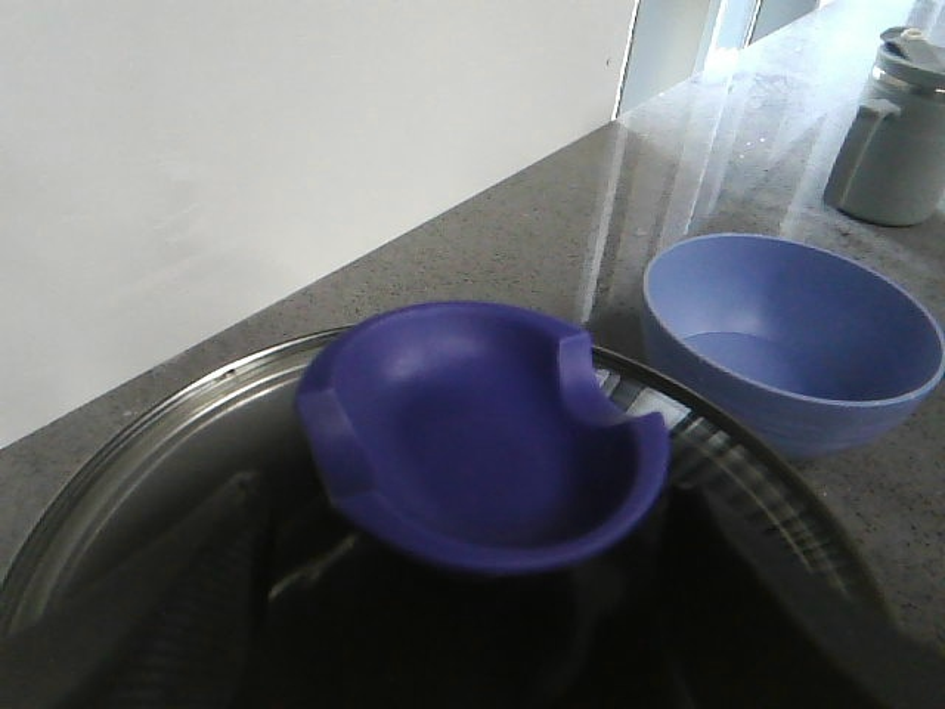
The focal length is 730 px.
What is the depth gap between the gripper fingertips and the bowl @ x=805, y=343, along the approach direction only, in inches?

11.9 in more.

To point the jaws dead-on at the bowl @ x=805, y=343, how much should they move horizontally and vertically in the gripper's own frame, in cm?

The sideways and vertical offset from the gripper's axis to the bowl @ x=805, y=343 is 20.1 cm right and 9.0 cm down.

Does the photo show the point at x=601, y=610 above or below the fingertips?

In the photo, the point at x=601, y=610 is below the fingertips.

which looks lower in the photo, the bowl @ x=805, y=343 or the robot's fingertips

The robot's fingertips are lower in the photo.

